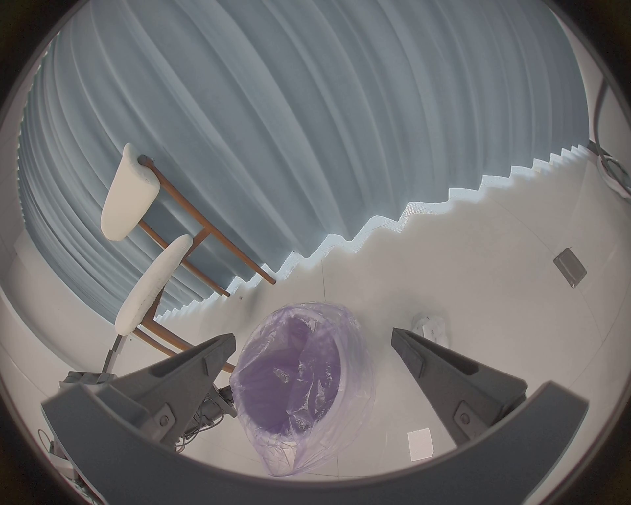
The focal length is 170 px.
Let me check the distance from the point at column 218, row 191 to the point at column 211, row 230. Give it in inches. Just about 5.8 in.
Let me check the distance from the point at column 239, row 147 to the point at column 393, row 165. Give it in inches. Just about 20.1 in.
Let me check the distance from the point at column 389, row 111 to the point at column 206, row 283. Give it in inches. Just about 43.8 in.
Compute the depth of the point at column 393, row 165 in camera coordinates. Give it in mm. Roughly 517 mm from the viewpoint.
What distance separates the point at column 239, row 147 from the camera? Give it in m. The depth is 0.451 m.
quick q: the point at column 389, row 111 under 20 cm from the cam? no
